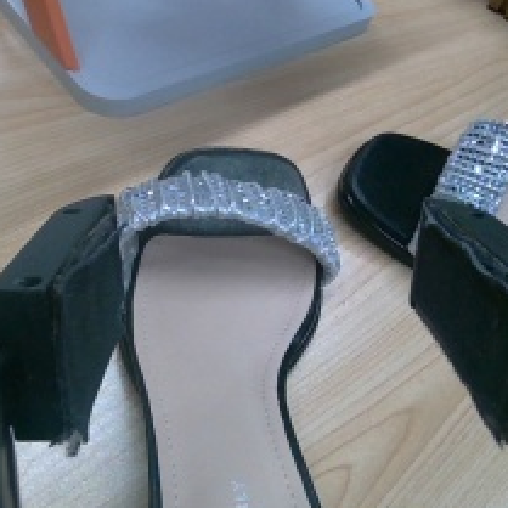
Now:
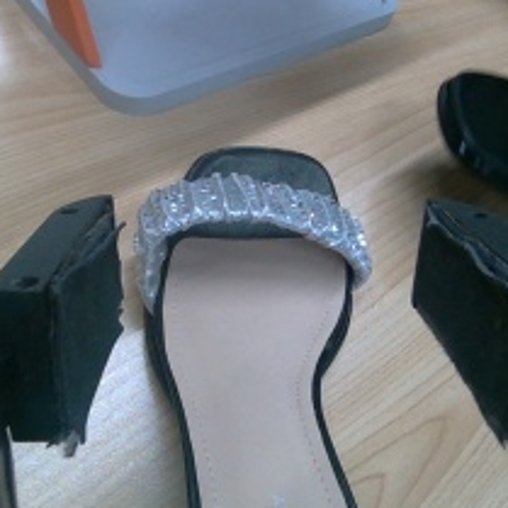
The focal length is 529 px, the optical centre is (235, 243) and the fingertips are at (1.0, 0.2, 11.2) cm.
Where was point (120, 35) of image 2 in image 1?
[99, 39]
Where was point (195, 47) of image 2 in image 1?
[174, 51]
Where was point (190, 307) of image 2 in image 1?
[161, 302]
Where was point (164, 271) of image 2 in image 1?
[135, 267]
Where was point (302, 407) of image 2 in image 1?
[267, 399]
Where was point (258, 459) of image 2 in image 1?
[220, 449]
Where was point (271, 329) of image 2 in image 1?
[239, 324]
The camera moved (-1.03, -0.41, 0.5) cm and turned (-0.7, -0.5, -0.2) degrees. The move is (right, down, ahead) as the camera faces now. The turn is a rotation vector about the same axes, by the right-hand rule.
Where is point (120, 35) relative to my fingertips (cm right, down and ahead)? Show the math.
Same point in image 1: (99, 39)
Lens distortion: small
With the camera's turn undone = (99, 39) rotated by (0.7, 0.5, 0.2) degrees = (104, 32)
Parallax in x = 104 - 120 = -16 px
Pixels from centre = 104 - 235 = -131 px
Depth = (focal length × move right - pixels from centre × move ahead) / parallax = (529 × (-1.03) - (-131) × 0.5) / (-16) = (-544.87 - (-65.5)) / (-16) = -479.37 / (-16) = 30.0 cm
Right of the camera = (x - centre x) × depth / focal length = (120 - 235) × 30.0 / 529 = -6.5 cm
Down from the camera = (y - centre y) × depth / focal length = (35 - 243) × 30.0 / 529 = -11.8 cm
From the fingertips = (right, down, depth) - fingertips = (-6.5, -11.8, 30.0) - (1.0, 0.2, 11.2) = (-7.5, -12.0, 18.8) cm
Between the fingers? no
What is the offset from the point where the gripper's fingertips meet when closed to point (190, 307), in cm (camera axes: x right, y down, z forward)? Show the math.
Same point in image 1: (161, 302)
Lens distortion: small
With the camera's turn undone = (161, 302) rotated by (0.7, 0.5, 0.2) degrees = (166, 295)
Parallax in x = 166 - 190 = -24 px
Pixels from centre = 166 - 235 = -69 px
Depth = (focal length × move right - pixels from centre × move ahead) / parallax = (529 × (-1.03) - (-69) × 0.5) / (-24) = (-544.87 - (-34.5)) / (-24) = -510.37 / (-24) = 21.3 cm
Right of the camera = (x - centre x) × depth / focal length = (190 - 235) × 21.3 / 529 = -1.8 cm
Down from the camera = (y - centre y) × depth / focal length = (307 - 243) × 21.3 / 529 = 2.6 cm
From the fingertips = (right, down, depth) - fingertips = (-1.8, 2.6, 21.3) - (1.0, 0.2, 11.2) = (-2.8, 2.4, 10.1) cm
Between the fingers? no
